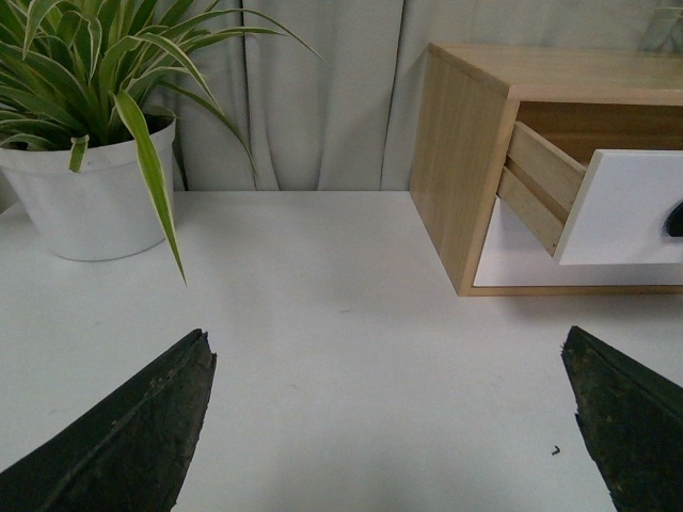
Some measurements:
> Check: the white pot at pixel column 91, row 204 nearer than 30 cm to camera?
nope
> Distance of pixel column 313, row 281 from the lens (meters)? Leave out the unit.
0.462
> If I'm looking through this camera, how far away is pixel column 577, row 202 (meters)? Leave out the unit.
0.266
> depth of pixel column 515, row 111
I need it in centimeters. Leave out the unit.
33.4
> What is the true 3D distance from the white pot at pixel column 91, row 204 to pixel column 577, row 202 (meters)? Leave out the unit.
0.423
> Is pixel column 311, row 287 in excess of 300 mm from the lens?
yep
